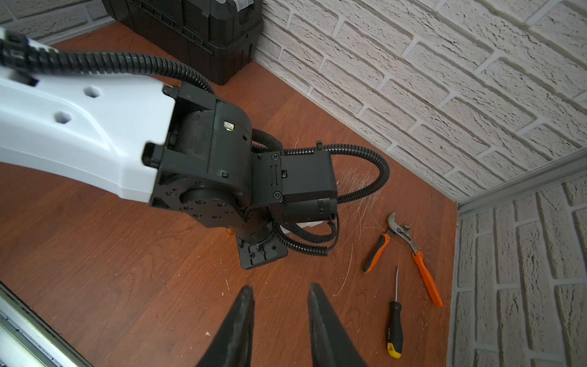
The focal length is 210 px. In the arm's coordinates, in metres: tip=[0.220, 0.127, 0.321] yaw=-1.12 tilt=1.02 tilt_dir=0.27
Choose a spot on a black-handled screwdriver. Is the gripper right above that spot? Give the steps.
Black-handled screwdriver: at (395, 327)
Going straight down, the gripper lands at: (234, 306)
Error right in the image ≈ 0.305 m
Error up in the image ≈ -0.032 m
Image right, in the arm's axes = (cos(yaw), sin(yaw)) = (cos(-1.12), sin(-1.12)) = (0.436, -0.900)
Image up, in the arm's axes = (-sin(yaw), cos(yaw)) = (0.900, 0.436)
Move = error right * image right + error up * image up = 0.305 * (0.436, -0.900) + (-0.032) * (0.900, 0.436) = (0.104, -0.288) m
New position = tip + move = (0.220, 0.127) + (0.104, -0.288) = (0.324, -0.161) m
Length of the move = sqrt(0.104^2 + (-0.288)^2) = 0.306 m
Lined up (within 0.02 m)? 0.306 >= 0.02, so no
